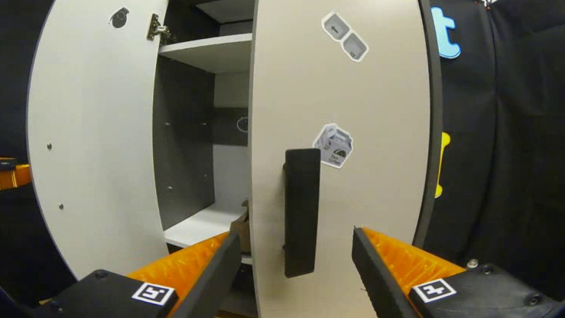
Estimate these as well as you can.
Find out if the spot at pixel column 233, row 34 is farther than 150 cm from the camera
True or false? False.
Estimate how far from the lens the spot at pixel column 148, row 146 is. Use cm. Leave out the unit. 40.8
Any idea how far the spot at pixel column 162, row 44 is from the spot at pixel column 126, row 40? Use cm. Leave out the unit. 10.9
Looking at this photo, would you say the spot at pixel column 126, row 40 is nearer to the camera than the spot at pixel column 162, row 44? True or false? True.
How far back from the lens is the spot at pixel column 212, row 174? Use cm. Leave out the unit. 72.8
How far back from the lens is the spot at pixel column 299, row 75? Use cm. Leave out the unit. 23.1
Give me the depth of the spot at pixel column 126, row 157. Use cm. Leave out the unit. 35.4
